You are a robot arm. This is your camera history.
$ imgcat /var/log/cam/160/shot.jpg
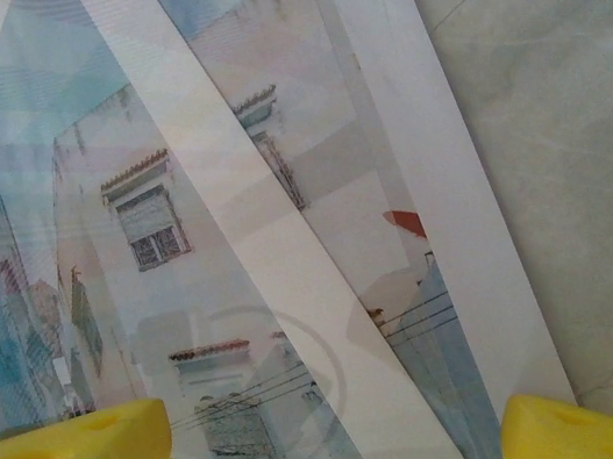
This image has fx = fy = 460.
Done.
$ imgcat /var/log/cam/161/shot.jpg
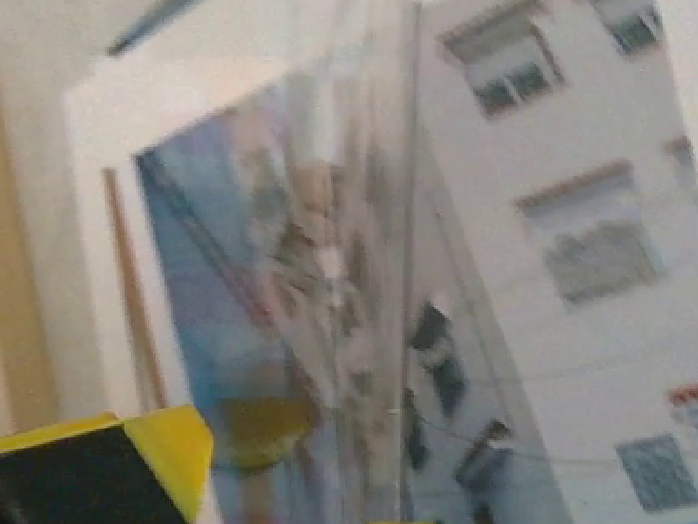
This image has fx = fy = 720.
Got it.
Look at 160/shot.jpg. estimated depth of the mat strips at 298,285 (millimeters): 118
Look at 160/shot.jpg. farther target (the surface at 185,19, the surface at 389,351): surface at 185,19
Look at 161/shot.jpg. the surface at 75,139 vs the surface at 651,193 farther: surface at 75,139
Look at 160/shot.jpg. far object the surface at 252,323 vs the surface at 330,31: surface at 252,323
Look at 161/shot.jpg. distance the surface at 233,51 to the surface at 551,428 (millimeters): 197
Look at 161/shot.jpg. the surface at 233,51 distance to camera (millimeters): 302
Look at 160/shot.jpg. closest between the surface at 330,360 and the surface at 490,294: surface at 490,294
